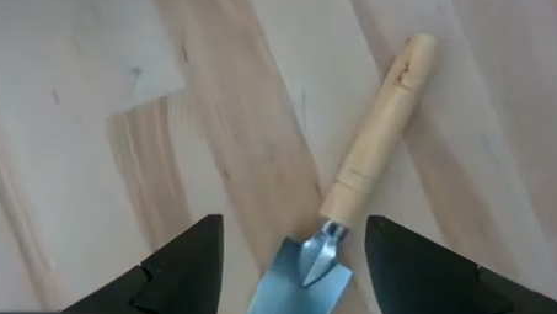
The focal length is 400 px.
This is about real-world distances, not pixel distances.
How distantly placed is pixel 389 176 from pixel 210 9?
115mm

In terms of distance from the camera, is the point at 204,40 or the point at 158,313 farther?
the point at 204,40

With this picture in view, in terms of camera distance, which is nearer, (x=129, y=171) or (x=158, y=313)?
(x=158, y=313)

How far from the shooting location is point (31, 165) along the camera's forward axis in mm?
181

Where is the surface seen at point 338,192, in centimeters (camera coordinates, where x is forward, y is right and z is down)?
(17.7, 2.6, 1.6)

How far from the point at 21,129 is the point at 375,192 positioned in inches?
6.65

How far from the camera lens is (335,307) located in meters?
0.185

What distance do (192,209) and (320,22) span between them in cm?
10.7

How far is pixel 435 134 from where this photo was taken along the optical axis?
191 millimetres

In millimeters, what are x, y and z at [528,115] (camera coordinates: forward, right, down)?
(193, 118, -20)

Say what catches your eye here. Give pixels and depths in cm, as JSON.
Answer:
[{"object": "silver trowel", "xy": [296, 302], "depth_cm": 17.9}]

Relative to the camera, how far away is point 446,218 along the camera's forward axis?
0.190 metres

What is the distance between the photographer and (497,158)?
0.192m

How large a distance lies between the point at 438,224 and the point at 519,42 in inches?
3.75

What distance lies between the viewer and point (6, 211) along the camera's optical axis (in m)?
0.179

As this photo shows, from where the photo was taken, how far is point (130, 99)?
0.605 feet

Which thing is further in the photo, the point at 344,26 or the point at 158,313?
the point at 344,26

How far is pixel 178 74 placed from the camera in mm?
186
